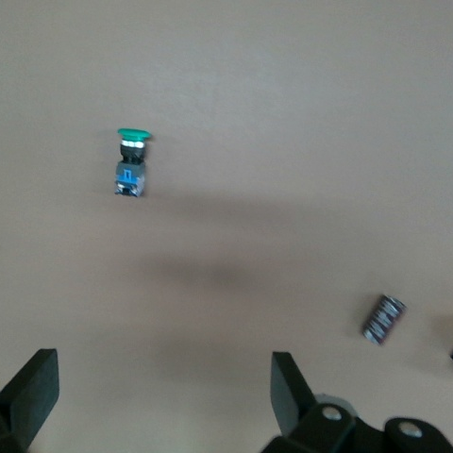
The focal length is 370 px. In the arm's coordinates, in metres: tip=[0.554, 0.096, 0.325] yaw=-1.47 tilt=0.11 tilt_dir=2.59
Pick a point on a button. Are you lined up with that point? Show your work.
Button: at (130, 161)
Going straight down, the gripper lands at: (197, 223)
Gap right in the image ≈ -0.078 m
Gap up in the image ≈ 0.082 m
Image right, in the arm's axes = (cos(yaw), sin(yaw)) = (cos(-1.47), sin(-1.47)) = (0.101, -0.995)
Image up, in the arm's axes = (-sin(yaw), cos(yaw)) = (0.995, 0.101)
Move = gap right · image right + gap up · image up = -0.078 · (0.101, -0.995) + 0.082 · (0.995, 0.101) = (0.074, 0.086) m
New position = tip + move = (0.554, 0.096) + (0.074, 0.086) = (0.628, 0.182) m
Length of the move = √(0.074² + 0.086²) = 0.113 m
Lined up (within 0.02 m)? 0.113 ≥ 0.02, so no
